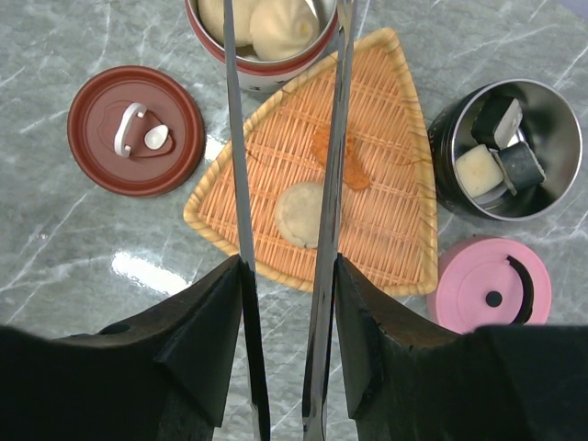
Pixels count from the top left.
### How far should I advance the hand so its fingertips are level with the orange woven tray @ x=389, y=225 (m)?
0.134 metres.

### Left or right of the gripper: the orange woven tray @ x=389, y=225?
Right.

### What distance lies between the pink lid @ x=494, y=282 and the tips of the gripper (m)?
0.289 metres.

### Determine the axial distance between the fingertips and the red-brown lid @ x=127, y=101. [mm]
197 millimetres.

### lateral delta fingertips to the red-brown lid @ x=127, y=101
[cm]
Left: 14.8 centimetres.

